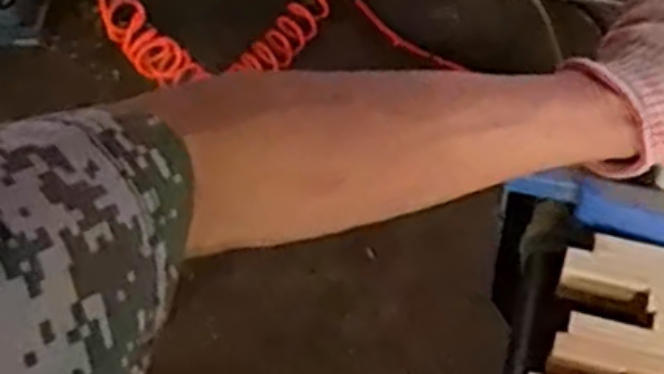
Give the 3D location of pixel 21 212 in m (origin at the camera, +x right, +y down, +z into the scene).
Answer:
(-0.101, 0.008, 0.319)

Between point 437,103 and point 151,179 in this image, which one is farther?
point 437,103

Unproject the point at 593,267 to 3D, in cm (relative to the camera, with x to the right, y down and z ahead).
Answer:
(17.7, 5.4, 62.2)

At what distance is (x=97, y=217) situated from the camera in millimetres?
342

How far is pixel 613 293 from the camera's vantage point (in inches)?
24.55

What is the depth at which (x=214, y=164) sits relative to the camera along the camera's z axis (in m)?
0.40

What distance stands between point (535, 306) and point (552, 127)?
24.1 centimetres

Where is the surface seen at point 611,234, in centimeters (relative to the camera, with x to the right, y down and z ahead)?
(19.4, 3.3, 63.2)

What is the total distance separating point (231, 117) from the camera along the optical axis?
0.40 metres

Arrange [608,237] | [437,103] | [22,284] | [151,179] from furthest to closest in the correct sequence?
[608,237] > [437,103] > [151,179] > [22,284]

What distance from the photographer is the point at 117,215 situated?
1.144 feet

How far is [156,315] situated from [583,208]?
362mm

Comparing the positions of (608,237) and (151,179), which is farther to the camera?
(608,237)

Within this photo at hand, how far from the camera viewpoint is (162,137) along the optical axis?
0.39 m

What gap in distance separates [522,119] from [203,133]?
157 millimetres

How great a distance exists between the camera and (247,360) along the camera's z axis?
67.50 inches

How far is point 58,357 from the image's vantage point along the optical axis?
32.4 cm

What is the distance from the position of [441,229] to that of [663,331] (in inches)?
45.07

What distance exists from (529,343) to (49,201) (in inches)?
16.14

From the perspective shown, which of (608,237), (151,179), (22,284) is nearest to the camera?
(22,284)

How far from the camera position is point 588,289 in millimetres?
629

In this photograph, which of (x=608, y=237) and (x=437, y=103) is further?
(x=608, y=237)

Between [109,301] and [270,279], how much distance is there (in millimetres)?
1463
